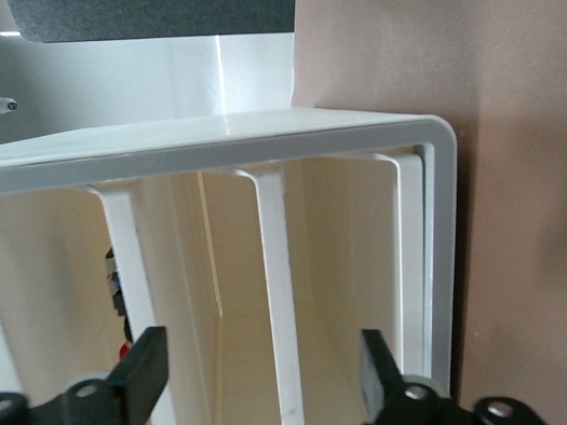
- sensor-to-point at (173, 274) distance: 254 millimeters
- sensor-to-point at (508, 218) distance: 171 millimeters
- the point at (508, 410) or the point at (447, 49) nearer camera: The point at (508, 410)
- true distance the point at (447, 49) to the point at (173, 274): 196 millimeters
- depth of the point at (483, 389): 202 millimeters
